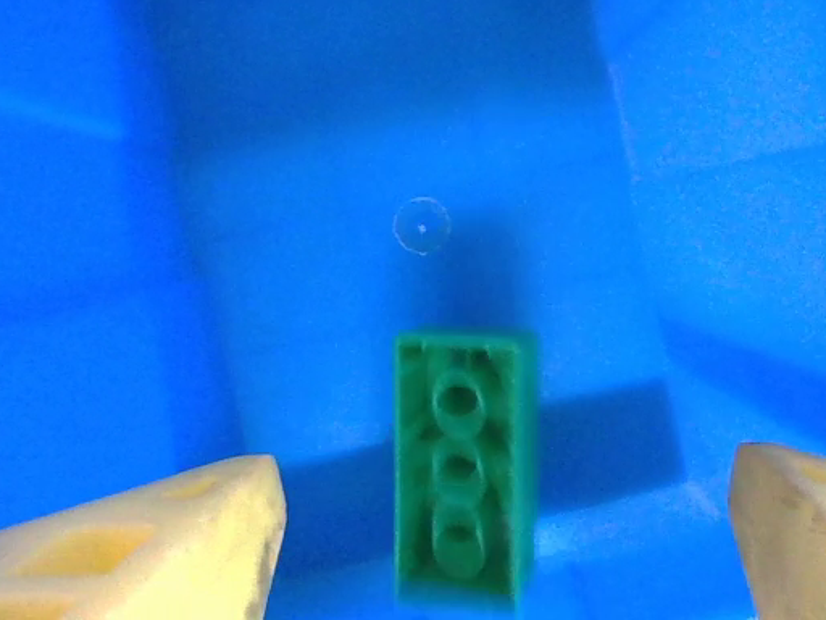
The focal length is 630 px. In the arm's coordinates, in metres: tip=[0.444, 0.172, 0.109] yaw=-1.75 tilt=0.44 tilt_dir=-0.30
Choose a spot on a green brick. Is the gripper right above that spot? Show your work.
Green brick: pixel (465, 386)
Spot straight below the gripper: (491, 397)
Gap right in the picture ~ -0.005 m
Gap up in the picture ~ 0.002 m
Picture right, in the arm's axes = (cos(yaw), sin(yaw)) = (cos(-1.75), sin(-1.75)) = (-0.178, -0.984)
Picture up, in the arm's axes = (-sin(yaw), cos(yaw)) = (0.984, -0.178)
Move = gap right * picture right + gap up * picture up = -0.005 * (-0.178, -0.984) + 0.002 * (0.984, -0.178) = (0.003, 0.005) m
Target = tip + move = (0.444, 0.172) + (0.003, 0.005) = (0.447, 0.177) m
Length of the move = sqrt(0.003**2 + 0.005**2) = 0.006 m
Lined up (within 0.02 m)? 0.006 < 0.02, so yes
